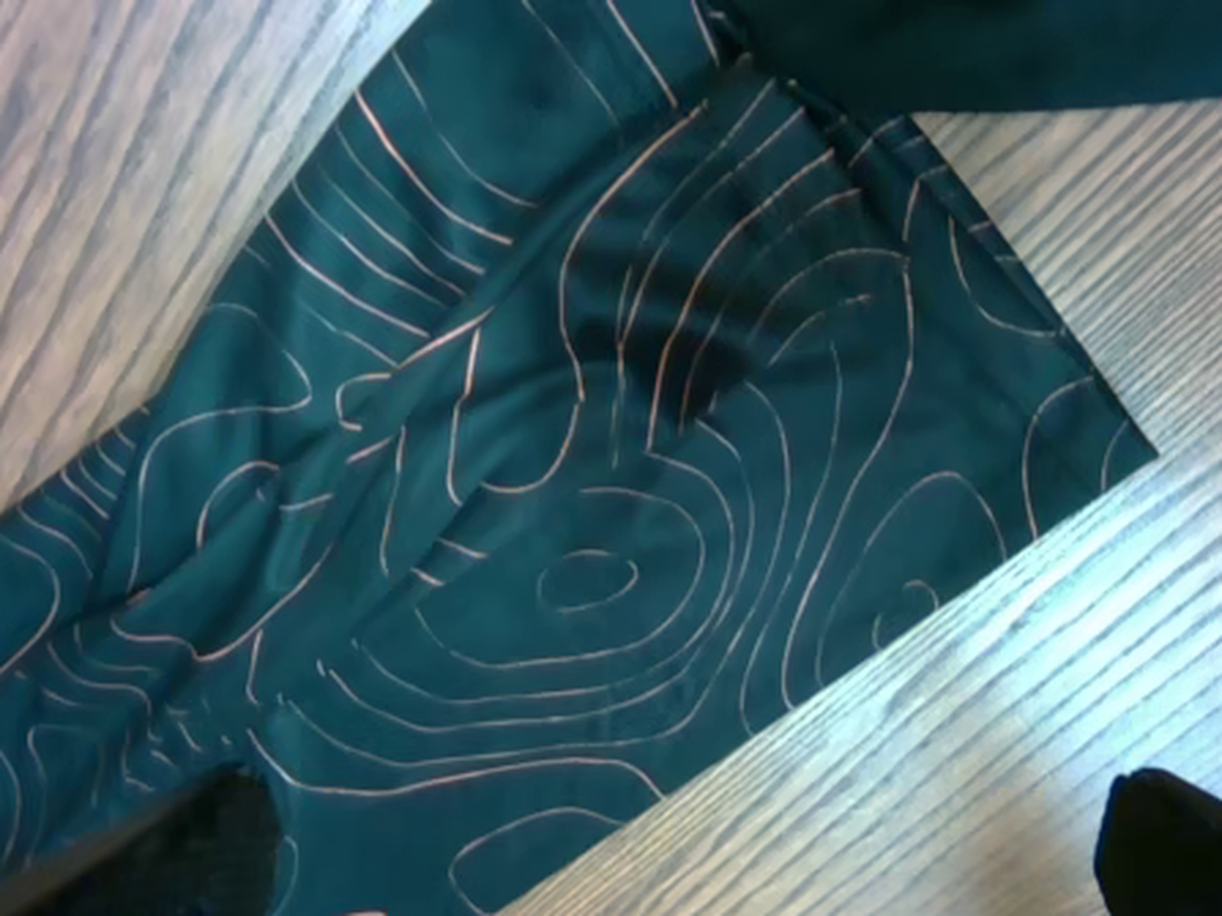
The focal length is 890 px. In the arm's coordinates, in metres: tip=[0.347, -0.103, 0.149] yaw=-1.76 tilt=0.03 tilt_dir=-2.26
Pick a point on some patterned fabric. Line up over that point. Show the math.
Patterned fabric: pixel (635, 397)
Where the gripper would land: (677, 385)
Gap right in the image ≈ -0.011 m
Gap up in the image ≈ -0.003 m
Image right, in the arm's axes = (cos(yaw), sin(yaw)) = (cos(-1.76), sin(-1.76)) = (-0.188, -0.982)
Image up, in the arm's axes = (-sin(yaw), cos(yaw)) = (0.982, -0.188)
Move = gap right · image right + gap up · image up = -0.011 · (-0.188, -0.982) + (-0.003) · (0.982, -0.188) = (-0.001, 0.011) m
Target = tip + move = (0.347, -0.103) + (-0.001, 0.011) = (0.346, -0.092) m
Distance to move = √((-0.001)² + 0.011²) = 0.011 m
Lined up already (within 0.02 m)? 0.011 < 0.02, so yes
